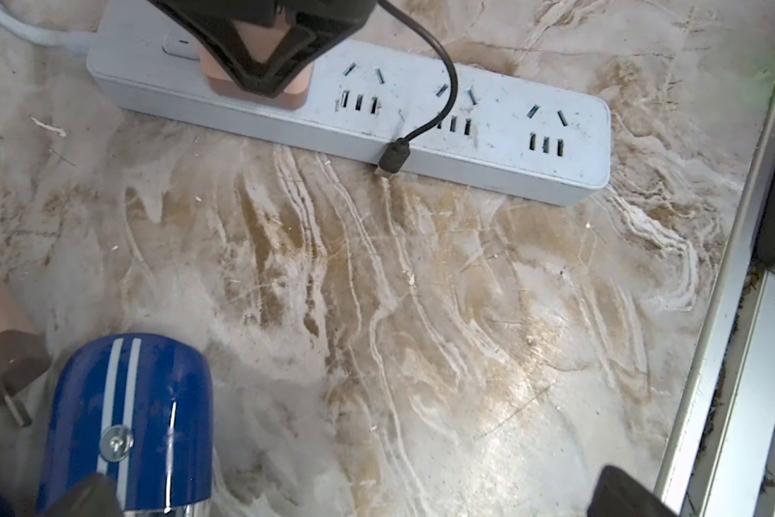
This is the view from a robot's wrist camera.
Operator: Scanning the camera image from right to left, does the blue shaver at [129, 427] show up earlier than the gripper?
Robot: no
Operator: If only the blue shaver can be moved, which way, right or left, should it go in the camera image to line up with the gripper?
Robot: right
Operator: Sorting by position in the frame with the highest in the image listed first, which of the black plug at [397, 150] or the blue shaver comes first?
Robot: the black plug
Operator: Plotting raw top-origin pixel (x, y) centers on a standard y-up chart, which point sits nearer the chart's bottom, the blue shaver or the black plug?
Robot: the black plug
